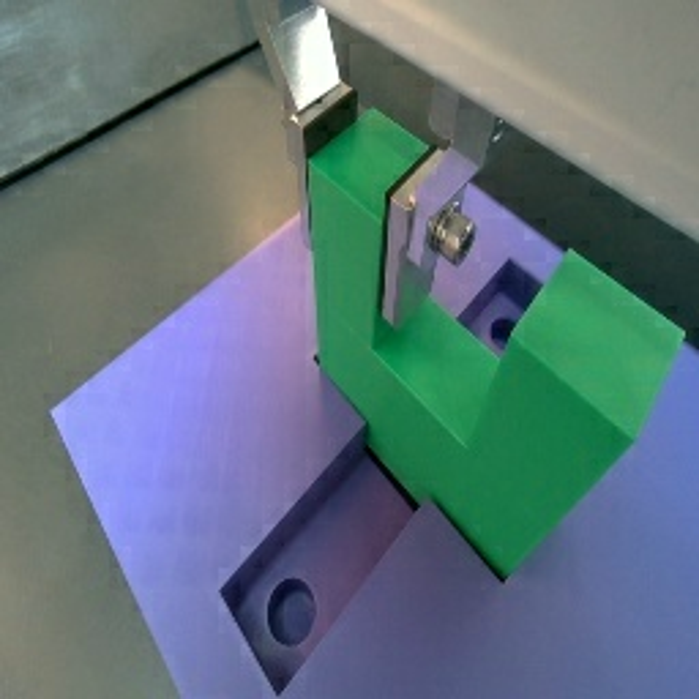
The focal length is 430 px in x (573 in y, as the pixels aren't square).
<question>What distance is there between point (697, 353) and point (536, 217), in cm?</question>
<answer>about 14.0 cm</answer>
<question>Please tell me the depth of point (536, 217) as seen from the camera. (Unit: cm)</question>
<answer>about 31.3 cm</answer>
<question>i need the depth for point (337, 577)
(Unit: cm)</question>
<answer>about 17.3 cm</answer>
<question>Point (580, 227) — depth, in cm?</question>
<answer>about 29.2 cm</answer>
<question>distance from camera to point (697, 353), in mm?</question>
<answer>about 197 mm</answer>
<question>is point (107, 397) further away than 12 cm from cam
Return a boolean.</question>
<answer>true</answer>
